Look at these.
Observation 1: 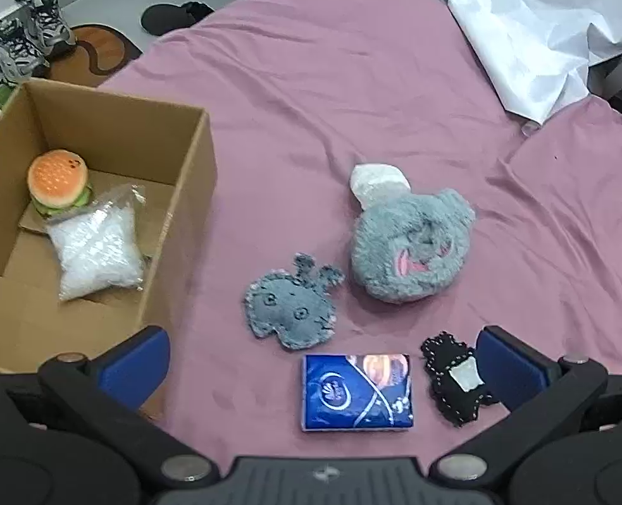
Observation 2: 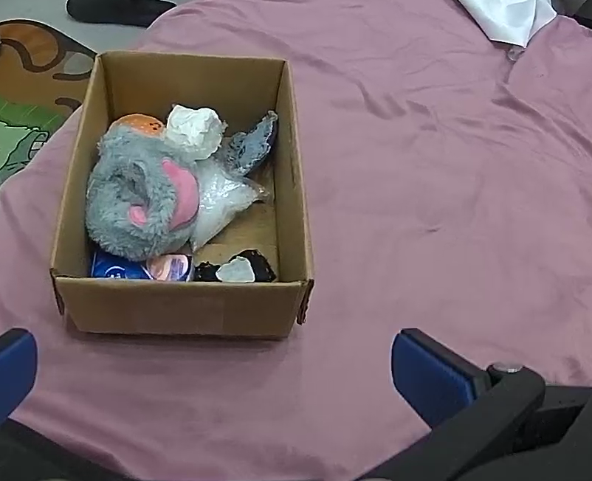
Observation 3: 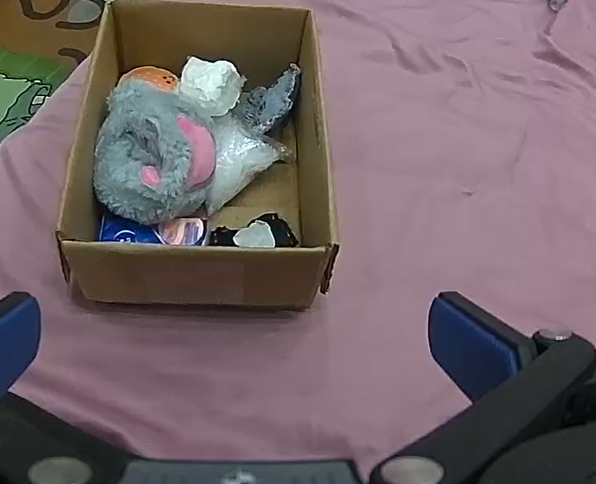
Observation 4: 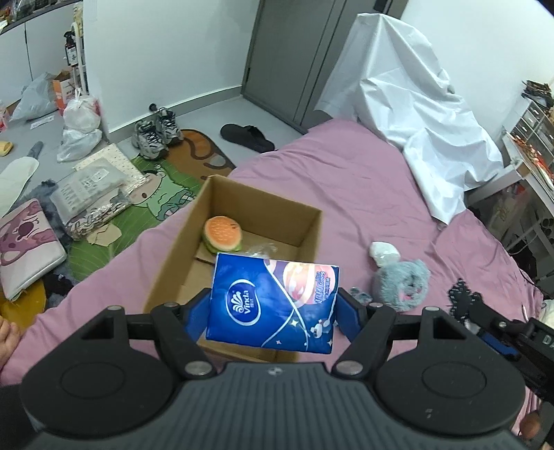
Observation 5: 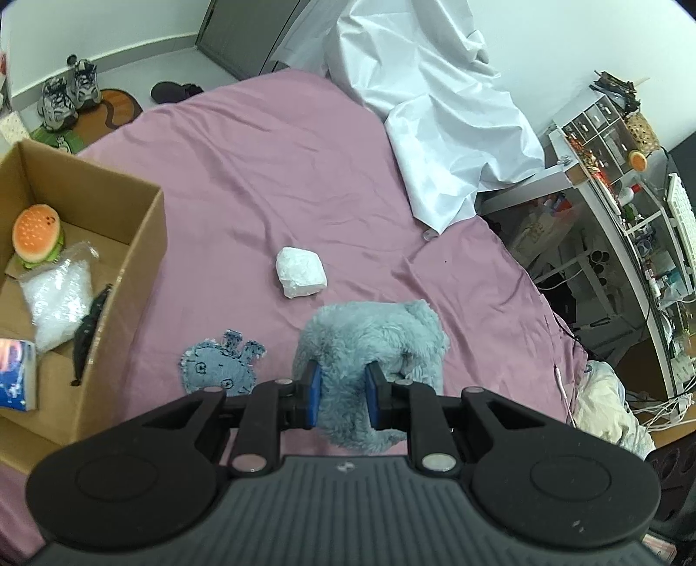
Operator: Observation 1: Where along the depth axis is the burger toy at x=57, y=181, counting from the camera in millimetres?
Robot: About 313 mm
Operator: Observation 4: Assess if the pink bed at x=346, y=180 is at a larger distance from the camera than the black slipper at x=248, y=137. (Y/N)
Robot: N
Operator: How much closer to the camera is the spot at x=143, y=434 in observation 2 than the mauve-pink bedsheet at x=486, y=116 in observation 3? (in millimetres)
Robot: 166 mm
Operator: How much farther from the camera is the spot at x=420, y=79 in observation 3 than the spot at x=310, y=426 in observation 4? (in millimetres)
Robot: 472 mm
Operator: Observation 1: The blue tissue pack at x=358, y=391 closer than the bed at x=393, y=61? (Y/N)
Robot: Y
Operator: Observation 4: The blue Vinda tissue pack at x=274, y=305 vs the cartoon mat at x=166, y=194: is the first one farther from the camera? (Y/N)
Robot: N
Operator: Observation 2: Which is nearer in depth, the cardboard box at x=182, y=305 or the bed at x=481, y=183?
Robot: The cardboard box
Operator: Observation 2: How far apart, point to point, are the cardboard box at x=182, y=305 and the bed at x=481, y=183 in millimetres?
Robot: About 310 mm
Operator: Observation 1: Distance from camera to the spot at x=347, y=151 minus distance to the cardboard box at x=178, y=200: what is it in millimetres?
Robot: About 143 mm
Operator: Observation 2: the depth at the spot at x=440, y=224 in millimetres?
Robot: About 462 mm
